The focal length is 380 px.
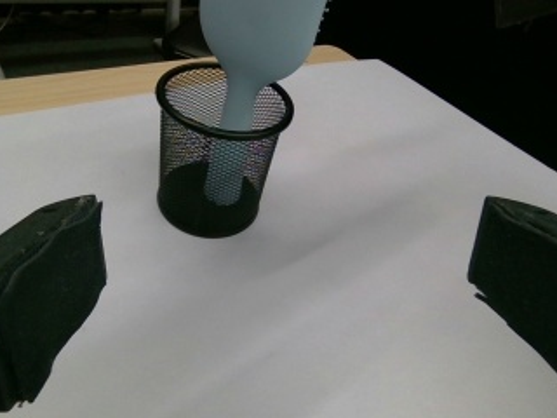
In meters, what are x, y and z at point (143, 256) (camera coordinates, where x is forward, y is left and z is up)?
(0.260, 0.095, -0.033)

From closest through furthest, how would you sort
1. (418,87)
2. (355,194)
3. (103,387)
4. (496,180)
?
(103,387)
(355,194)
(496,180)
(418,87)

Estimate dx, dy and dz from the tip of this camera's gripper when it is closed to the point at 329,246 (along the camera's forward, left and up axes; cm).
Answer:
(19.9, -3.6, -2.8)

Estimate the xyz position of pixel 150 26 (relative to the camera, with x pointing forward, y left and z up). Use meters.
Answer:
(1.907, 0.659, 0.936)

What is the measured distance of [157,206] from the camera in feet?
0.971

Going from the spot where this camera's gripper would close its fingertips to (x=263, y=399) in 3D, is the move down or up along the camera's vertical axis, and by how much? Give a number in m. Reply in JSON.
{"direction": "down", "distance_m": 0.107}

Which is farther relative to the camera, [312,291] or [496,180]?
[496,180]

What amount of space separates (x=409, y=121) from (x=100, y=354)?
44.0cm

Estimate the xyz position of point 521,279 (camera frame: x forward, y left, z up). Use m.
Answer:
(0.078, -0.049, -0.014)

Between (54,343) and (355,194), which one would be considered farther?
(355,194)

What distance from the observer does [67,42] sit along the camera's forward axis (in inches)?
63.82

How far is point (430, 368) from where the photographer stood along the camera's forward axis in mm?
256

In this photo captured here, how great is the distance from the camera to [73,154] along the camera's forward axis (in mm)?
313

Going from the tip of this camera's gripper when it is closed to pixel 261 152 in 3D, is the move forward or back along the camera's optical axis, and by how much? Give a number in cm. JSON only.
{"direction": "forward", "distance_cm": 13.4}

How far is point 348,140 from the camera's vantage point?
43.0 cm

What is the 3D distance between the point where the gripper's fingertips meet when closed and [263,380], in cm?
14.9

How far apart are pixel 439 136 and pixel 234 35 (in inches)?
14.09

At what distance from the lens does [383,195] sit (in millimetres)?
375

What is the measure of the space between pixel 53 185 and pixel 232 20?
190mm

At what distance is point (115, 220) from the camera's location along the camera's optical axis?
27.6cm

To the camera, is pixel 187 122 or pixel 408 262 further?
pixel 408 262

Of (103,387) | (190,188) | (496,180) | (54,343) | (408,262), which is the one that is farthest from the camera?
(496,180)

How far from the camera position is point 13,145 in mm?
303

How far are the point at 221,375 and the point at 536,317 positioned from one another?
0.182 metres

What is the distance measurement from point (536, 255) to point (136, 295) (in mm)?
222

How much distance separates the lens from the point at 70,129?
33.3 cm

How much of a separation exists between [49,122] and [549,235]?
1.234ft
